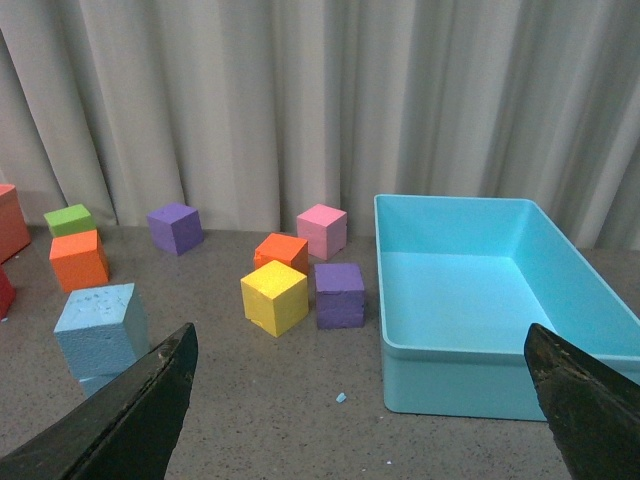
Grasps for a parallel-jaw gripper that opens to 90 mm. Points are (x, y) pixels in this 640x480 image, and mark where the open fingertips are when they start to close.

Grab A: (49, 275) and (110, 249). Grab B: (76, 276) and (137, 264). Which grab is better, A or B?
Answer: A

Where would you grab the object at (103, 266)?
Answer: [[49, 267], [111, 253]]

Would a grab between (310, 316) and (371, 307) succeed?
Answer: Yes

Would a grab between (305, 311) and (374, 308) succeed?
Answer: Yes

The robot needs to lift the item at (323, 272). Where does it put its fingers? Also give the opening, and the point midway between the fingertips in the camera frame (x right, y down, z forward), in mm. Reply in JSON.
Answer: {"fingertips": [[304, 309], [374, 304]], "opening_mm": 87, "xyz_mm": [24, 76, 488]}

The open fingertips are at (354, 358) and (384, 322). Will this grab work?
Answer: No

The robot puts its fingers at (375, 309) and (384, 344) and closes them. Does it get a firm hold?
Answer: No

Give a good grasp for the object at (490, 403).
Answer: [[371, 333], [392, 336]]

